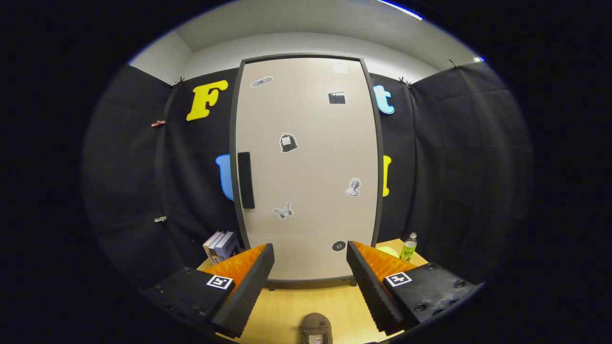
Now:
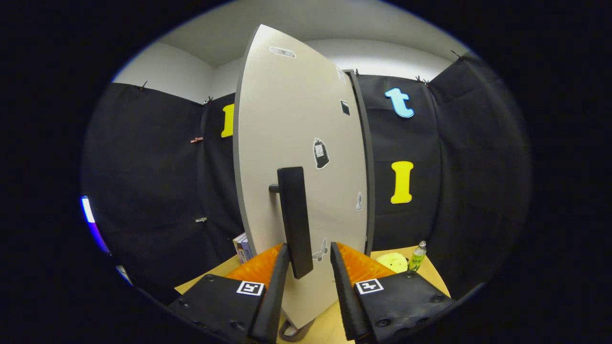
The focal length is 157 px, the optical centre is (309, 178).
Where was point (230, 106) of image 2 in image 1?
[202, 87]
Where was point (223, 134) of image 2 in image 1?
[188, 118]
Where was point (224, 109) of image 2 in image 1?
[195, 90]
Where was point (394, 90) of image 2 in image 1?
[378, 87]
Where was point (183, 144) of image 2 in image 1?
[144, 128]
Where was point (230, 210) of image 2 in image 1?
[193, 206]
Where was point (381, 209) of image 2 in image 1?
hidden
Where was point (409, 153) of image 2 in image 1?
[383, 148]
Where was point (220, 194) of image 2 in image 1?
[182, 187]
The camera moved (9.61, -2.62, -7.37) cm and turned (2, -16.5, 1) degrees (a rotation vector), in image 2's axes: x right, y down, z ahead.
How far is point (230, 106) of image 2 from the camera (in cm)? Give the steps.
Match in image 1: (202, 87)
Lens distortion: too large to triangulate
Depth by eye ≈ 94.6 cm
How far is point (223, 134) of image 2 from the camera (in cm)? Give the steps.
Match in image 1: (188, 118)
Lens distortion: too large to triangulate
Depth by eye ≈ 95.4 cm
